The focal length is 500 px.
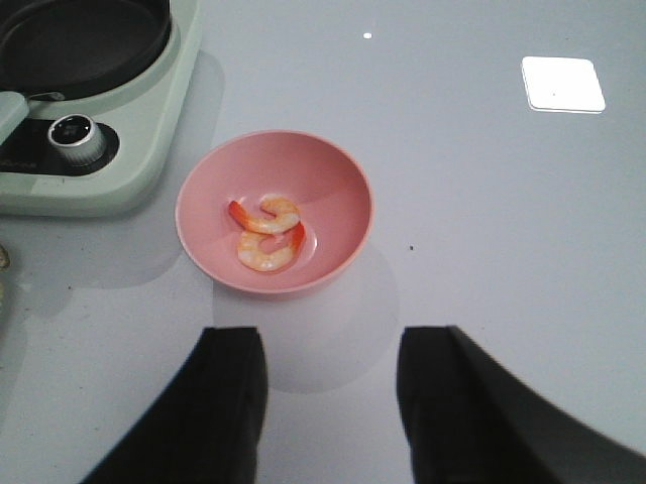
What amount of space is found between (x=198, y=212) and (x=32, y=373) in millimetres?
153

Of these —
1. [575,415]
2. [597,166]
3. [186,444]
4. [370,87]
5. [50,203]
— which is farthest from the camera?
[370,87]

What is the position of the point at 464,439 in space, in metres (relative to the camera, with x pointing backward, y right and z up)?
(-0.080, 0.023, -0.034)

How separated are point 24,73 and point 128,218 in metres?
0.144

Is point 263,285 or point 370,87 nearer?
point 263,285

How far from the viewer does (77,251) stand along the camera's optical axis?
1.266 ft

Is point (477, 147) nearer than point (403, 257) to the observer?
No

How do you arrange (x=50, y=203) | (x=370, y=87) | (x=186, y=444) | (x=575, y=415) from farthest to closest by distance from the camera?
(x=370, y=87), (x=50, y=203), (x=575, y=415), (x=186, y=444)

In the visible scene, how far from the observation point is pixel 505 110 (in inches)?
18.50

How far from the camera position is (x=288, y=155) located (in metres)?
0.380

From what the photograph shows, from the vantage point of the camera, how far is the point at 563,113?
1.535ft

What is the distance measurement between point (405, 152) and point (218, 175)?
0.170 m

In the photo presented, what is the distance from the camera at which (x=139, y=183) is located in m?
0.357

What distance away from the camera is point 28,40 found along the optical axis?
0.431 metres

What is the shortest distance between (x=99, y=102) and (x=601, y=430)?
0.419 metres

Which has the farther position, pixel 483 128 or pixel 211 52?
pixel 211 52

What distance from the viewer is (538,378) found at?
0.334m

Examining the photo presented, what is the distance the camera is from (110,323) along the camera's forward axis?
1.165 ft

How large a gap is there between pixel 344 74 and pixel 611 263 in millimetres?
291

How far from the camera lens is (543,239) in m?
0.393

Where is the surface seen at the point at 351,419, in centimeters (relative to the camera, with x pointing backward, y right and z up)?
(-32.0, 2.0, -12.2)

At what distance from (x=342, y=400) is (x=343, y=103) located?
27.6 cm

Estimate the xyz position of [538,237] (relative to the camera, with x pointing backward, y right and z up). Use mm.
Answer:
(-394, 172, -6)
